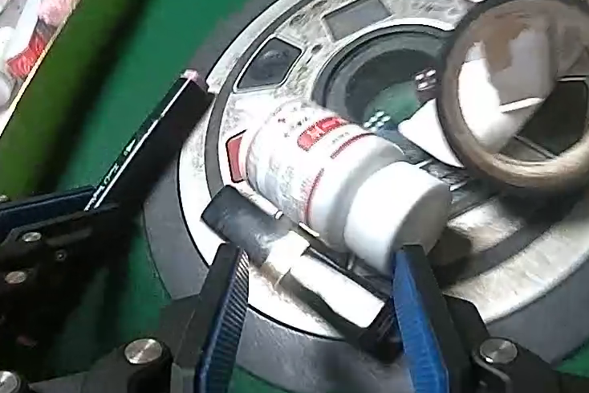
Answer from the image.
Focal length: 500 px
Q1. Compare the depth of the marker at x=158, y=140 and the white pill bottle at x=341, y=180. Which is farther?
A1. marker

